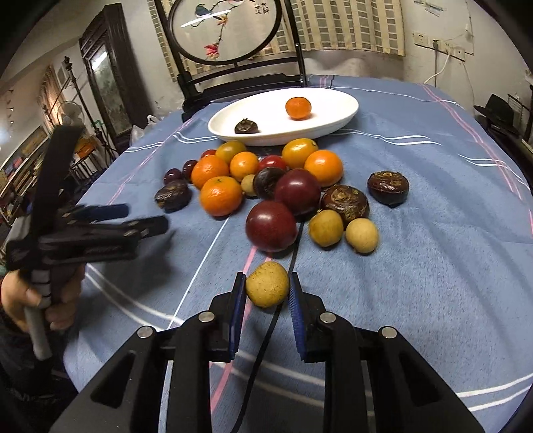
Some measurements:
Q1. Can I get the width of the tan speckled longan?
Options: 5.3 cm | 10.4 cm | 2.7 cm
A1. 2.7 cm

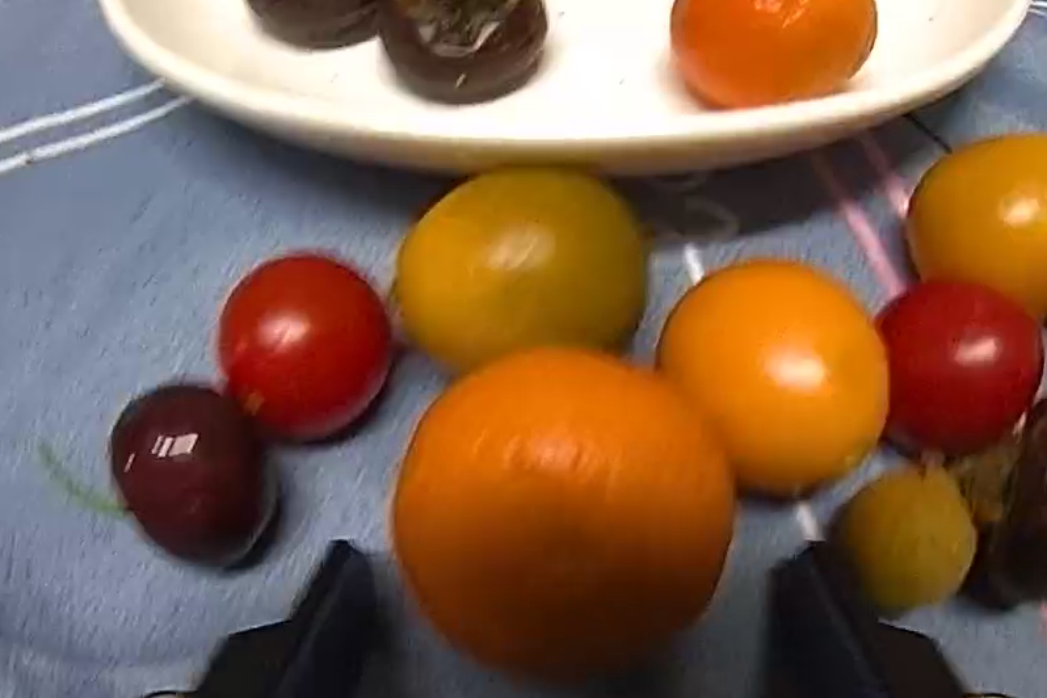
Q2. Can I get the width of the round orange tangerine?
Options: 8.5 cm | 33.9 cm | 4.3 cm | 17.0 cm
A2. 4.3 cm

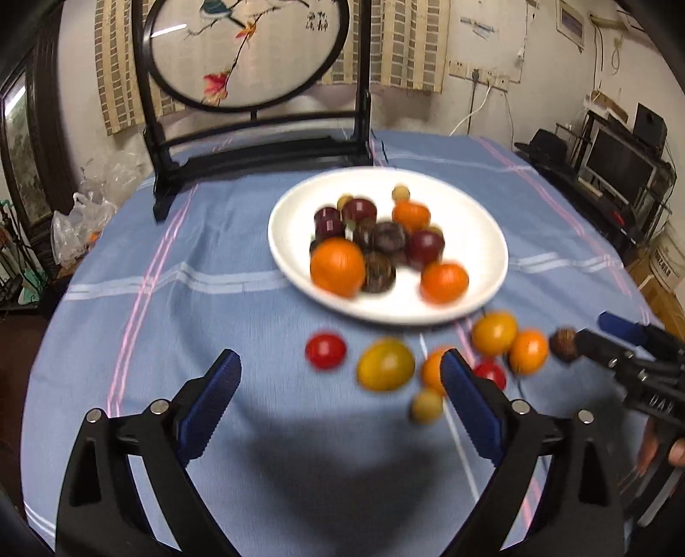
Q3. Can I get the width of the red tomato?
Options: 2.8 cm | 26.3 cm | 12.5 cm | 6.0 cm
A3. 2.8 cm

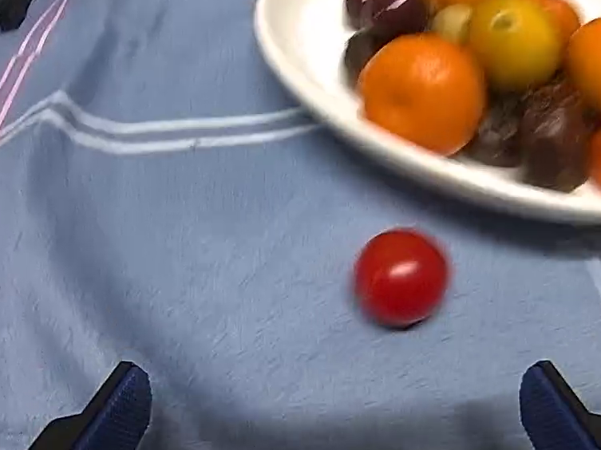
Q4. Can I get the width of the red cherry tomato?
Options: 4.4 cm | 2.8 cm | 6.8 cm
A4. 2.8 cm

